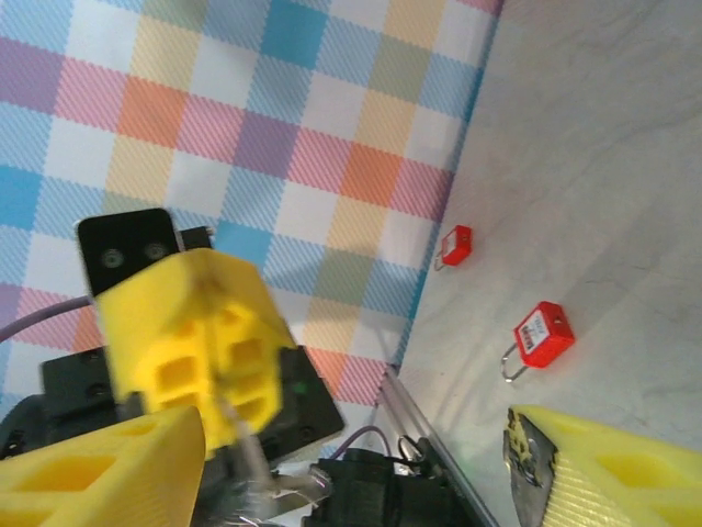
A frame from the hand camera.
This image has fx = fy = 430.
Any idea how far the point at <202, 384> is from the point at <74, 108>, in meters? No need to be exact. 0.68 m
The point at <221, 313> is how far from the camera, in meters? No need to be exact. 0.11 m
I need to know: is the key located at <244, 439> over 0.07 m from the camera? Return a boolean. true
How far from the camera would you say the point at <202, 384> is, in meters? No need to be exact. 0.12 m
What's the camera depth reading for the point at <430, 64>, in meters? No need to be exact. 0.70 m
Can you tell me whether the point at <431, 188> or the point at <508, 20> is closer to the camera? the point at <508, 20>
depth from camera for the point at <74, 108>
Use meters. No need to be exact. 0.63 m
